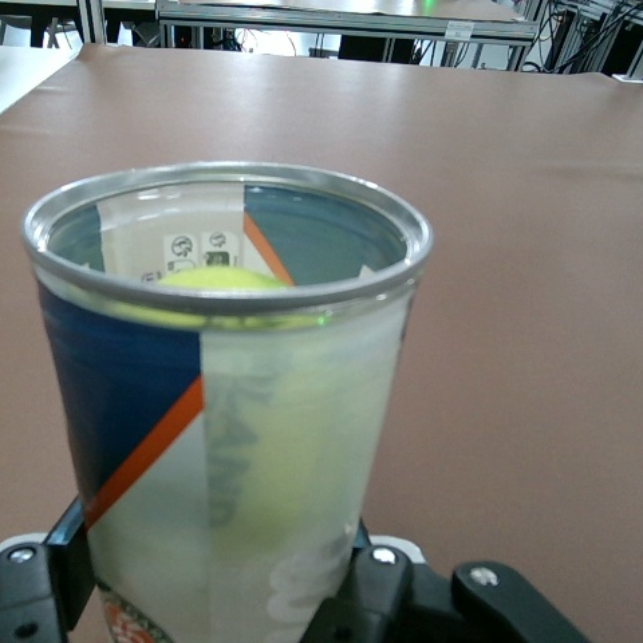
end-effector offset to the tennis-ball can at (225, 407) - Right: 0.3 in, up: 2.2 in and back: 2.9 in
